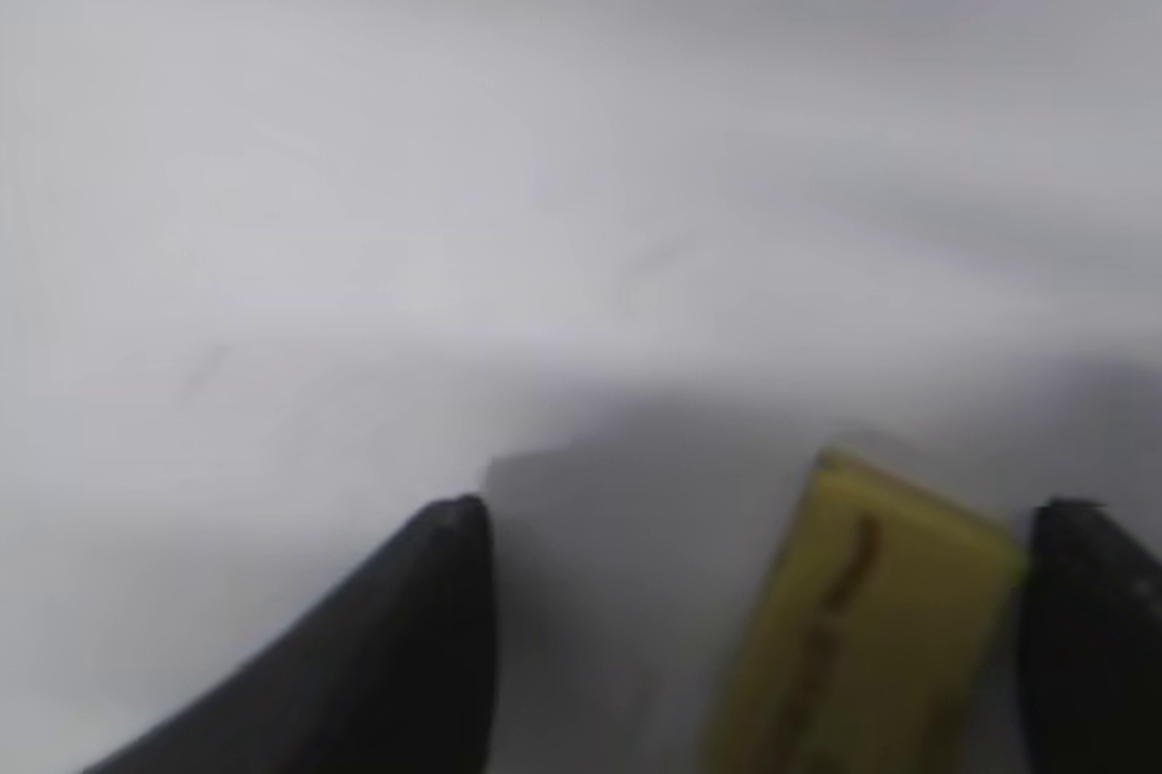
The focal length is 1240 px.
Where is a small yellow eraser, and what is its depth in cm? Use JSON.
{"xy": [868, 687], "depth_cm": 11.4}
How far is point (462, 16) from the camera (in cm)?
12.3
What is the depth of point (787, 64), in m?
0.121
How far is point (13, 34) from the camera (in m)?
0.126
